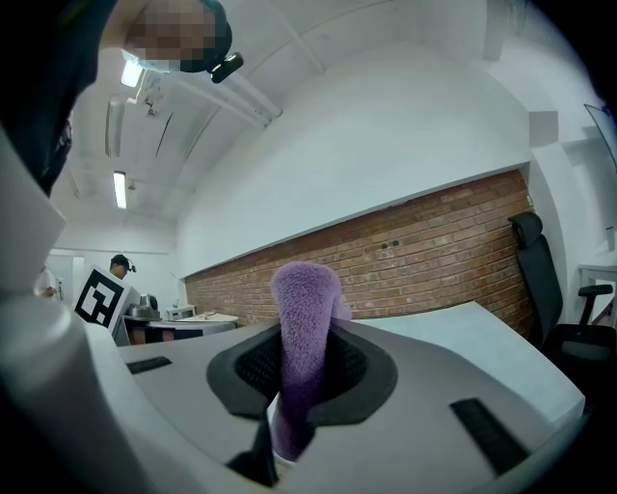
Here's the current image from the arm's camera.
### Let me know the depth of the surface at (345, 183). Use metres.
Roughly 0.847 meters from the viewpoint.

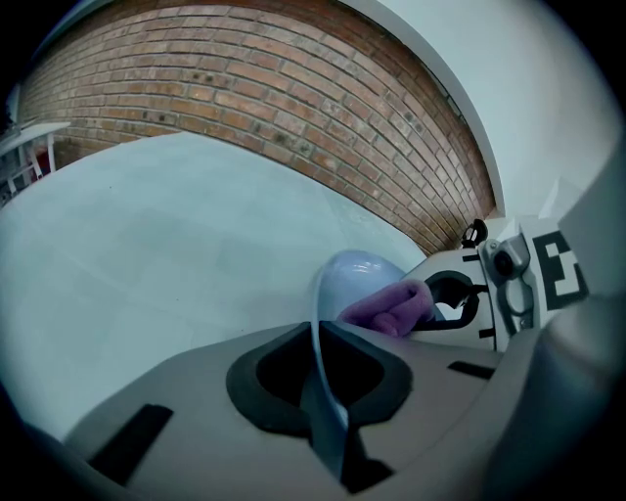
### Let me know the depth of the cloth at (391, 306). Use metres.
Roughly 0.096 meters from the viewpoint.

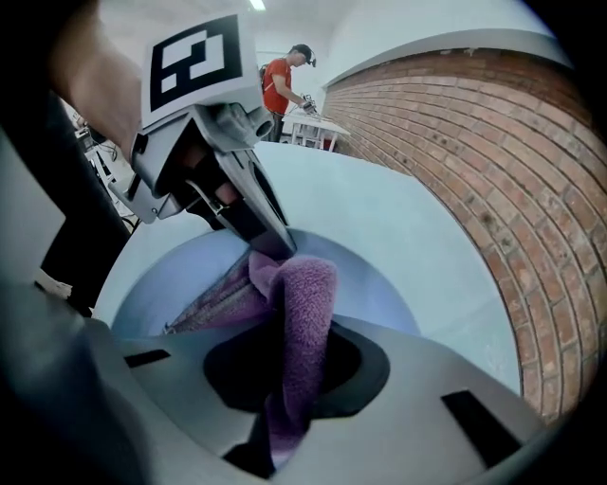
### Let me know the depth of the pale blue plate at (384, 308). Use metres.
Roughly 0.116 meters from the viewpoint.

